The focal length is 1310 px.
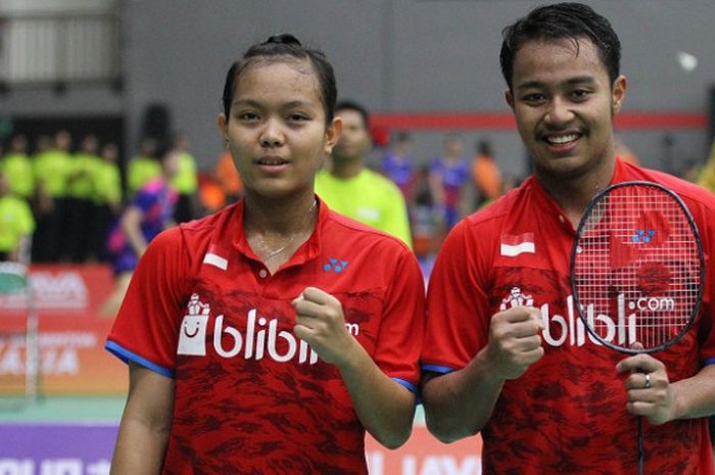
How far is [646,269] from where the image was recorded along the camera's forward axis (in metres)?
2.61

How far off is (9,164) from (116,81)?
11.7 feet

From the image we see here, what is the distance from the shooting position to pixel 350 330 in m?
2.63

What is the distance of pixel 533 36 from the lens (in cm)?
265

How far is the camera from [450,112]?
1873 centimetres

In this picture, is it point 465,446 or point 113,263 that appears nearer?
point 465,446

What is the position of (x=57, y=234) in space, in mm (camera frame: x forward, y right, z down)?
(17016, -3898, -40)

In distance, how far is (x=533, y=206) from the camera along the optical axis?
2734 millimetres

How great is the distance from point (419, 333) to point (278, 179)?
1.42 feet

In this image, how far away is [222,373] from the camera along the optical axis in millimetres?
2631

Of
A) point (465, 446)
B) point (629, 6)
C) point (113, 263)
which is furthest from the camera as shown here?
point (629, 6)

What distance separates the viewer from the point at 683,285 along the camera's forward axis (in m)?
2.58

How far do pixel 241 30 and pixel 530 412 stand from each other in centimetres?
1645

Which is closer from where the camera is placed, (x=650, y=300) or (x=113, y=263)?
(x=650, y=300)

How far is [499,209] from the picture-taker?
9.02ft

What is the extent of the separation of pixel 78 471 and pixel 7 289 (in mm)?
3611

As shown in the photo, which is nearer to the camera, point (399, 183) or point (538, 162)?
point (538, 162)

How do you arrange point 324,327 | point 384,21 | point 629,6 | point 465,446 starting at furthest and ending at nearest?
point 384,21 > point 629,6 > point 465,446 > point 324,327

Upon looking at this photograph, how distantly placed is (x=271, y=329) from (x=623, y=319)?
0.70m

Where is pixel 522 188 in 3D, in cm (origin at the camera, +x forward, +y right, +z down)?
(278, 35, -10)

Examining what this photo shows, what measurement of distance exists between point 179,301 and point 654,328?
0.97m

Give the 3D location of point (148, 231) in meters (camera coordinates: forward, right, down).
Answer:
(9.48, -1.51, -0.04)

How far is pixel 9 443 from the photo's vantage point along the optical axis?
4.93 meters
